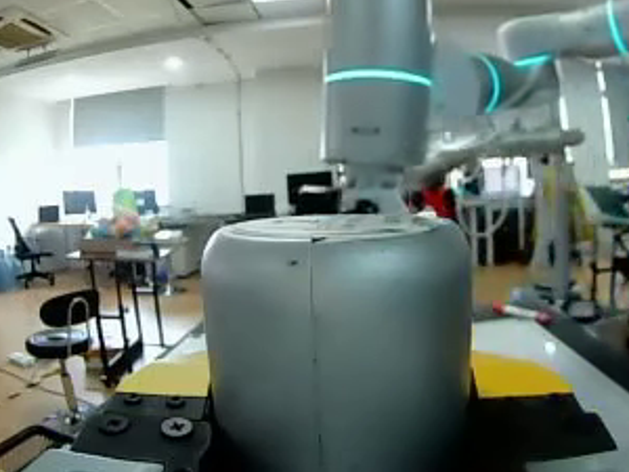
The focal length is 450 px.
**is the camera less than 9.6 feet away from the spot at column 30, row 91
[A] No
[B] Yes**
A

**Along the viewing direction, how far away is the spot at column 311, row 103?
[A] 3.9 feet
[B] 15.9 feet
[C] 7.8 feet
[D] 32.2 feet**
B

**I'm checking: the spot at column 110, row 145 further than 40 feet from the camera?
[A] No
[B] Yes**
A

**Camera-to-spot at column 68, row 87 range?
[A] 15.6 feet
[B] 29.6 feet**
A

